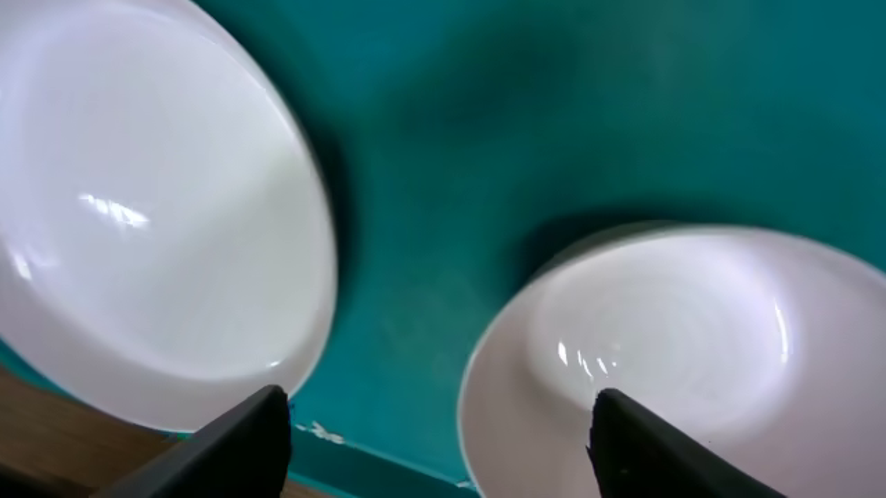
What distance is the teal tray at (457, 139) from the robot's fingertips? Answer in meters. No need to be exact. Digits only. Answer: 0.09
